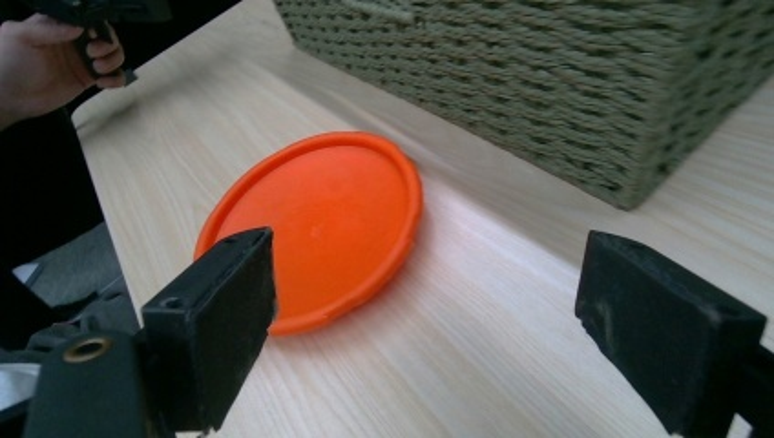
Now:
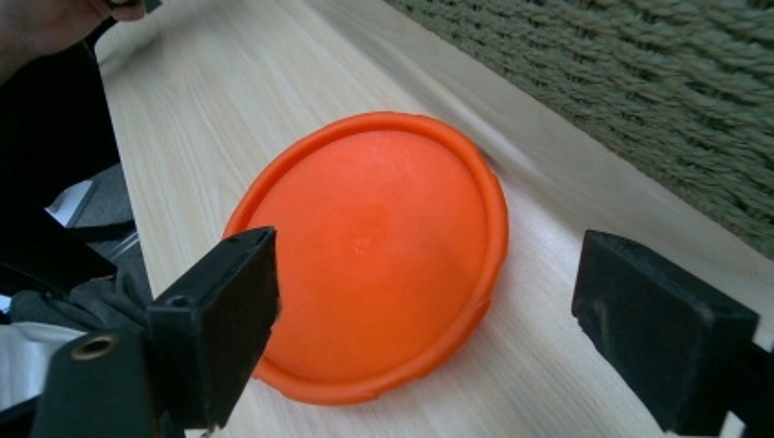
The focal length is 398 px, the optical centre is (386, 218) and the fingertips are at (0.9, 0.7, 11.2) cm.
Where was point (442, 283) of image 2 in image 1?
[378, 243]
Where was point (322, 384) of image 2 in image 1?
[286, 318]
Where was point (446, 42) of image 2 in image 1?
[377, 88]
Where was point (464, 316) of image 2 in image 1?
[394, 252]
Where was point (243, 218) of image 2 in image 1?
[214, 227]
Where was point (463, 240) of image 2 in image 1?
[391, 211]
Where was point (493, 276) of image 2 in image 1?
[413, 224]
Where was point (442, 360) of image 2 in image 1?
[378, 286]
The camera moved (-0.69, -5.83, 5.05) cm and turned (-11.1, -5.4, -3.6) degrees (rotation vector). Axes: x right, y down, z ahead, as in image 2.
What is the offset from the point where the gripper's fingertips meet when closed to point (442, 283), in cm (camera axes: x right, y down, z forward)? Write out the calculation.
In image 1: (378, 243)
Lens distortion: small
Corrected for the turn = (378, 243) rotated by (11.1, 5.4, 3.6) degrees = (417, 166)
Disparity in y = 166 - 283 = -117 px
Pixels from centre = 166 - 218 = -52 px
Depth = (focal length * move down - pixels from centre * move ahead) / disparity = (398 * (-5.83) - (-52) * 5.05) / (-117) = (-2320.34 - (-262.6)) / (-117) = -2057.74 / (-117) = 17.6 cm
Right of the camera = (x - centre x) * depth / focal length = (442 - 386) * 17.6 / 398 = 2.5 cm
Down from the camera = (y - centre y) * depth / focal length = (283 - 218) * 17.6 / 398 = 2.9 cm
From the fingertips = (right, down, depth) - fingertips = (2.5, 2.9, 17.6) - (0.9, 0.7, 11.2) = (1.6, 2.2, 6.4) cm
Between the fingers? no
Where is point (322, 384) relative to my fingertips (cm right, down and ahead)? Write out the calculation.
In image 1: (286, 318)
Lens distortion: small
Corrected for the turn = (286, 318) rotated by (11.1, 5.4, 3.6) degrees = (324, 233)
Disparity in y = 233 - 384 = -151 px
Pixels from centre = 233 - 218 = 15 px
Depth = (focal length * move down - pixels from centre * move ahead) / disparity = (398 * (-5.83) - 15 * 5.05) / (-151) = (-2320.34 - 75.75) / (-151) = -2396.09 / (-151) = 15.9 cm
Right of the camera = (x - centre x) * depth / focal length = (322 - 386) * 15.9 / 398 = -2.6 cm
Down from the camera = (y - centre y) * depth / focal length = (384 - 218) * 15.9 / 398 = 6.6 cm
From the fingertips = (right, down, depth) - fingertips = (-2.6, 6.6, 15.9) - (0.9, 0.7, 11.2) = (-3.5, 5.9, 4.7) cm
Between the fingers? no
